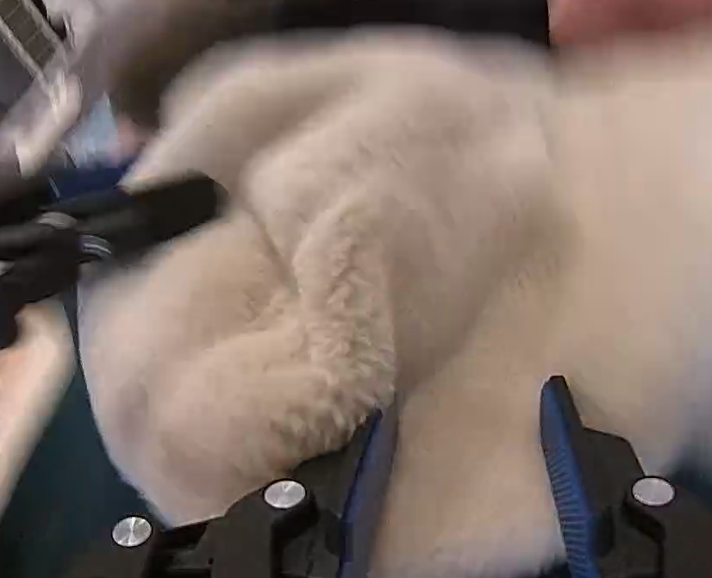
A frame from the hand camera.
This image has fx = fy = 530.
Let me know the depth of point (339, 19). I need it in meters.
0.350
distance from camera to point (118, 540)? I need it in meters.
0.074
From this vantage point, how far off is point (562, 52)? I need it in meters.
0.284
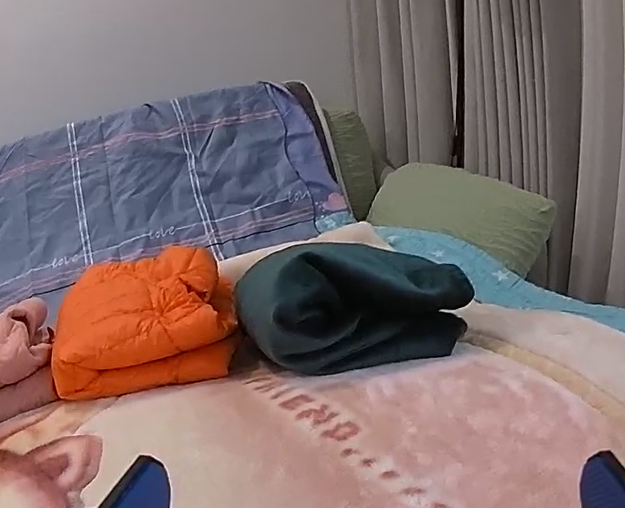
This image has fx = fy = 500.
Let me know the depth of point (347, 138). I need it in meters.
1.532
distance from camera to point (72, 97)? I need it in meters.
1.265
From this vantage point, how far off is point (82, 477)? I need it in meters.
0.419
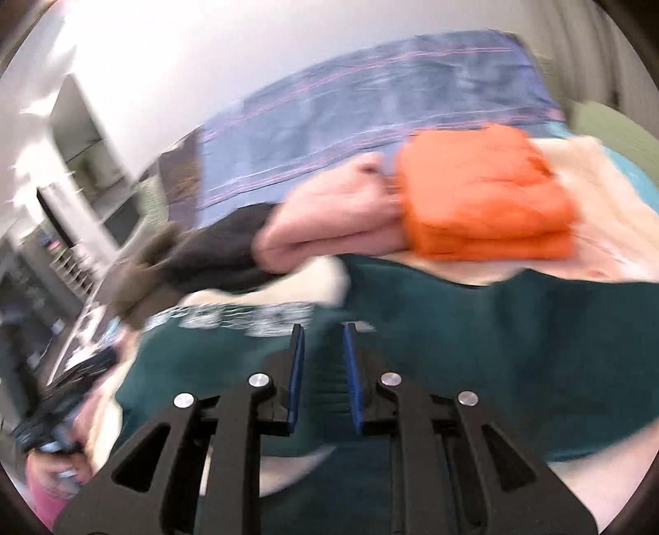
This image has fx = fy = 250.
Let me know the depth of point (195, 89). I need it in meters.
0.946
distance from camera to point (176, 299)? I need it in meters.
0.466
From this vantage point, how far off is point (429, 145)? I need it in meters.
0.382
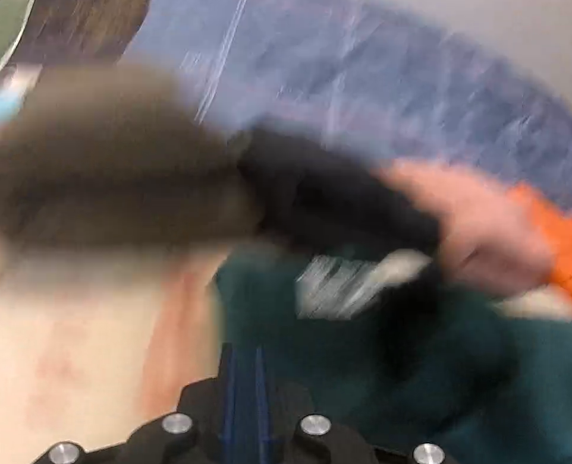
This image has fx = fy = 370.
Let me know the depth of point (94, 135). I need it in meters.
0.245
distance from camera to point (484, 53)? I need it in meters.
0.985
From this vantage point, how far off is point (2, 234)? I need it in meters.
0.247
